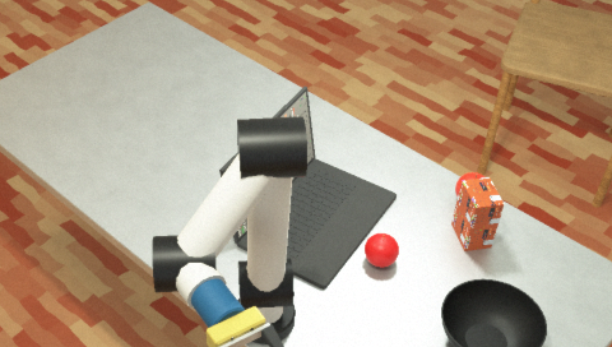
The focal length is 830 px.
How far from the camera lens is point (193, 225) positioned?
4.222 ft

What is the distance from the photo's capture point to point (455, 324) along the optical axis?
1655mm

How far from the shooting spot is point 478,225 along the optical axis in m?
1.765

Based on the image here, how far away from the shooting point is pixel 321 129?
209.1 cm

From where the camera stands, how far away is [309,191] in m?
1.910

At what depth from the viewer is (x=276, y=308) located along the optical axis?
1.583 meters

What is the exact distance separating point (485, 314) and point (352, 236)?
319 millimetres

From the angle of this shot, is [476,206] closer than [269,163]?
No

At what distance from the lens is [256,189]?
4.126 feet

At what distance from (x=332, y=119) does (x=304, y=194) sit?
0.295m

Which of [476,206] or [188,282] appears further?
[476,206]

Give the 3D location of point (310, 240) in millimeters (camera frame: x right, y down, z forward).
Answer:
(9, 145, 1801)

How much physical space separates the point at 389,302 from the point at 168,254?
0.584m

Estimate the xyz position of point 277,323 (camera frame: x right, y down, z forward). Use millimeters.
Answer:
(-55, 291, 1608)

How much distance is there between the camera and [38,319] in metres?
2.400

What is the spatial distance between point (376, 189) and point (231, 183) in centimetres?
72.4

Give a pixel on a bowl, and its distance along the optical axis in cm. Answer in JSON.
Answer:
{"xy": [492, 323], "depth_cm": 167.4}

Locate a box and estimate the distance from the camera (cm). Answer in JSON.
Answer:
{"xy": [477, 213], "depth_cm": 173.8}

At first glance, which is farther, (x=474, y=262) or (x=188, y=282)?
(x=474, y=262)
